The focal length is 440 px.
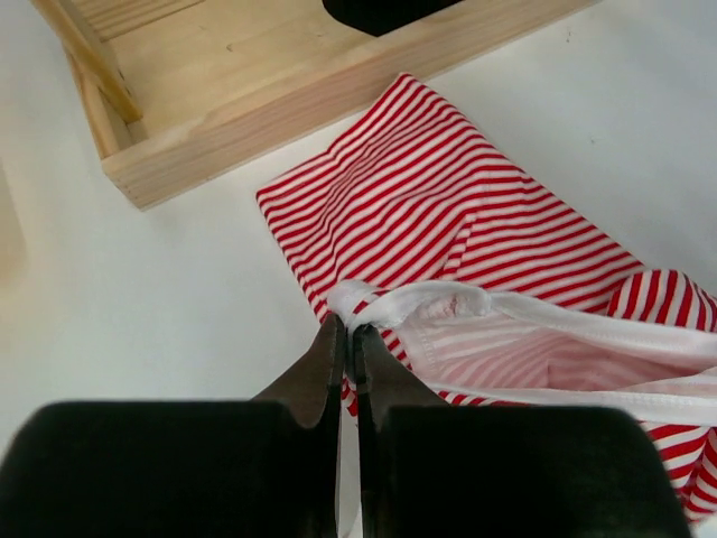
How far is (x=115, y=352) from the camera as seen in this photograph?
31.8 centimetres

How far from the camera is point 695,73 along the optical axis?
1.266 ft

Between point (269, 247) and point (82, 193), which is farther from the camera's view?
point (82, 193)

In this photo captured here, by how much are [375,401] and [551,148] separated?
0.350 m

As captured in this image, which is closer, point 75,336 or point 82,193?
point 75,336

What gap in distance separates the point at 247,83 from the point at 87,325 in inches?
10.02

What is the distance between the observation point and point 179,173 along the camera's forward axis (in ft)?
1.155

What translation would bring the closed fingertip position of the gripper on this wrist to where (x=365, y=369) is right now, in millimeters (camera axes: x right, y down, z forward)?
(3, 2, -52)

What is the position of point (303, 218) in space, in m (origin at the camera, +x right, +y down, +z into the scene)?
(-0.046, -0.044, 0.351)

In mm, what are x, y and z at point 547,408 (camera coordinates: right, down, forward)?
(15, 11, 34)

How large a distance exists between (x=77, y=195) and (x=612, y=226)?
1.453ft

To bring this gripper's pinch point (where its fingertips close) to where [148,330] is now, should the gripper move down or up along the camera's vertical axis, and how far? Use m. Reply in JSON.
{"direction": "down", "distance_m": 0.023}

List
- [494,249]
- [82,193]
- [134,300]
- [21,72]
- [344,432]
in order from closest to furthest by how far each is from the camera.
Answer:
[344,432] < [494,249] < [134,300] < [82,193] < [21,72]

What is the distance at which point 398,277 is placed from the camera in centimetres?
30.7

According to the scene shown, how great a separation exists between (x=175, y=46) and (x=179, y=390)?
0.345 metres

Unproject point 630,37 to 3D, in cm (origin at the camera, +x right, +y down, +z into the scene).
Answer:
(25.5, -22.3, 40.8)

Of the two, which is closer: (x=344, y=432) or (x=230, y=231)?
(x=344, y=432)

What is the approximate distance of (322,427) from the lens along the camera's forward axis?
61mm

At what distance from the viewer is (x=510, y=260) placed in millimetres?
309

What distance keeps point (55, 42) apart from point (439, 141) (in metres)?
0.434

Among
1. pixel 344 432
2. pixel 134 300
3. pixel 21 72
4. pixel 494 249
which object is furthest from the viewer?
pixel 21 72

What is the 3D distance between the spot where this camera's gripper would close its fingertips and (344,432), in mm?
161

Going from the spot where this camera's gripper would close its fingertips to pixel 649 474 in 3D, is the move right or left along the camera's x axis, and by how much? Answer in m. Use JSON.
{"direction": "right", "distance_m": 0.022}

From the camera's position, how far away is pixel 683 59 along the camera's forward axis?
393 mm

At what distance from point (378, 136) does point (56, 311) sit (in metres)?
0.289

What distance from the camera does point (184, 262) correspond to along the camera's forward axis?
0.344 metres

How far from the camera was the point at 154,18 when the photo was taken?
0.453m
